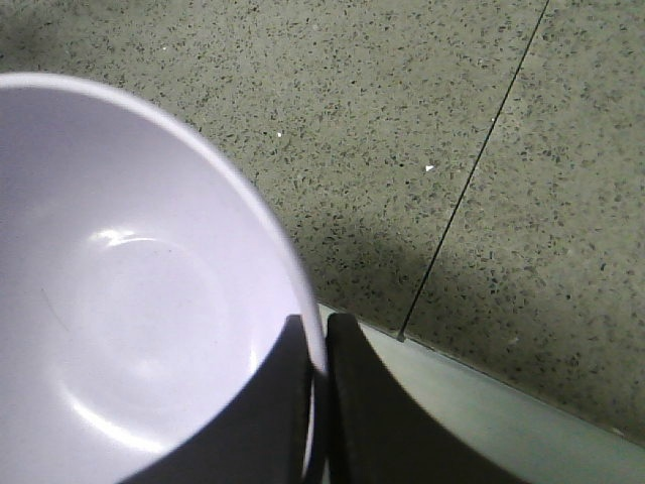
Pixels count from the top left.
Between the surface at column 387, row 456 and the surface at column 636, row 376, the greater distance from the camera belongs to the surface at column 636, row 376.
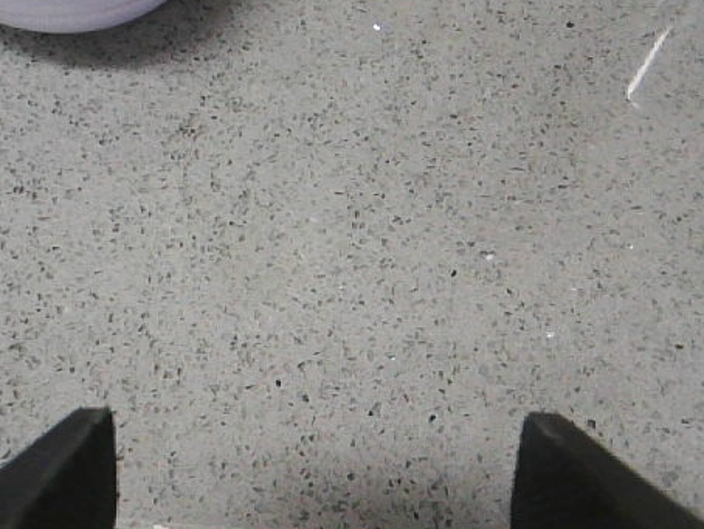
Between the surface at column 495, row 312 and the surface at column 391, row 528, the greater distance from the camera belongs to the surface at column 495, row 312.
